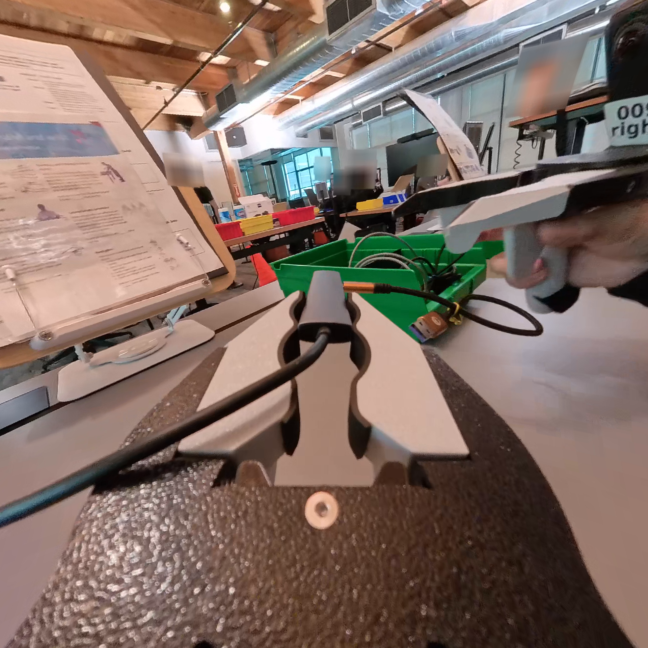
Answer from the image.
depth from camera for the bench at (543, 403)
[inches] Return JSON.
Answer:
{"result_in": 9}
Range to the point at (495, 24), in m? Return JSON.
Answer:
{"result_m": 4.07}
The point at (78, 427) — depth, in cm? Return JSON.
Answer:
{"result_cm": 32}
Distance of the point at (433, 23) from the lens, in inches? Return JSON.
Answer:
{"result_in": 183}
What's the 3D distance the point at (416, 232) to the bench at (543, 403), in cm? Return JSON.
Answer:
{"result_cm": 109}
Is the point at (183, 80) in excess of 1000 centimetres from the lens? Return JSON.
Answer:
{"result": false}
